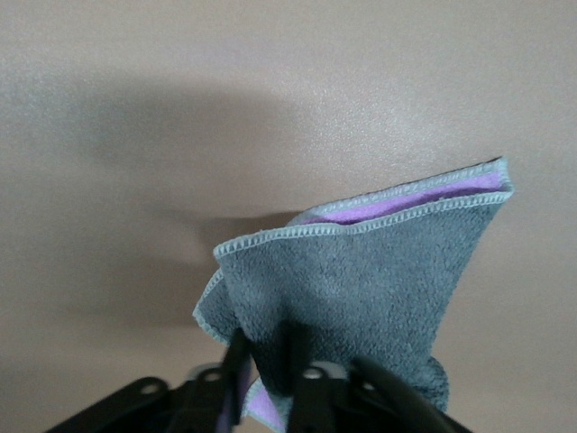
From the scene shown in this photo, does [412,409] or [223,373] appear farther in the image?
[223,373]

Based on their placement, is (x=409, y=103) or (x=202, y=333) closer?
(x=409, y=103)

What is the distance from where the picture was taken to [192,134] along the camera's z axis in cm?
16.2

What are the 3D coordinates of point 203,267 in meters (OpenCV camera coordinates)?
(-0.045, 0.025, 0.178)

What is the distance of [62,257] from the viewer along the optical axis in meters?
0.172

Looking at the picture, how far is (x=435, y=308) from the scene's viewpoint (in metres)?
0.161

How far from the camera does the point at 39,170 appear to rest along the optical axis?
162mm

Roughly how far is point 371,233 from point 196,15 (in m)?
0.124

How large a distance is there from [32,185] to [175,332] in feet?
0.328

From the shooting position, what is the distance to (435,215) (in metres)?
0.160

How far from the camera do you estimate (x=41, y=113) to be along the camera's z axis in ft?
0.513

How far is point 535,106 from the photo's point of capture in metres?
0.166

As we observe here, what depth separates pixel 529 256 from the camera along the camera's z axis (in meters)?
0.185

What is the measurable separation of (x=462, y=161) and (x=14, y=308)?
238 millimetres

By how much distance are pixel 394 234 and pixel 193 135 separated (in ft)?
0.342

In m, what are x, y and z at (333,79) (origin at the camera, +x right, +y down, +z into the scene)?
(0.019, -0.063, 0.159)

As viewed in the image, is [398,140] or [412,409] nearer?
[412,409]

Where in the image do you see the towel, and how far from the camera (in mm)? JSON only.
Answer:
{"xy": [361, 280], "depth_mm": 158}
